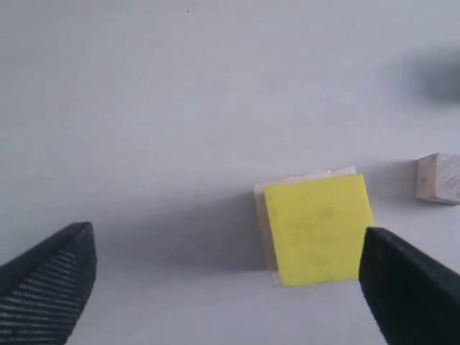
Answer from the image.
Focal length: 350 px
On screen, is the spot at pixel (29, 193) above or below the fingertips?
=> above
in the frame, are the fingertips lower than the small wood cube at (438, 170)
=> yes
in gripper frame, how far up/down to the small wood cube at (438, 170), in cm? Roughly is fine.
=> 5 down
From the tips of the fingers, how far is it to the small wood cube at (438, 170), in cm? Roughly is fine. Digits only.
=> 26
